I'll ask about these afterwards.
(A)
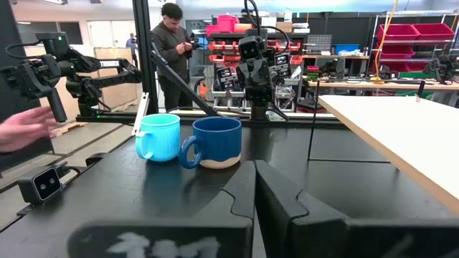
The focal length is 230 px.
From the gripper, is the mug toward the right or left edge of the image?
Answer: left
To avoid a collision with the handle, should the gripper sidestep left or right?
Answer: right
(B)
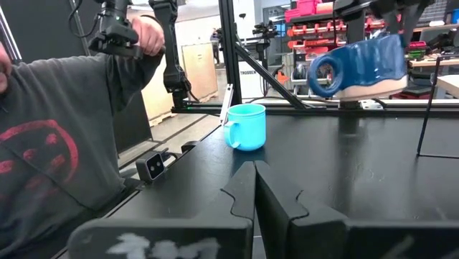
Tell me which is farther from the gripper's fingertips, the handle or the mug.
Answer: the mug
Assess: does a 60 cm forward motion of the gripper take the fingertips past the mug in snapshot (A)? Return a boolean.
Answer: true
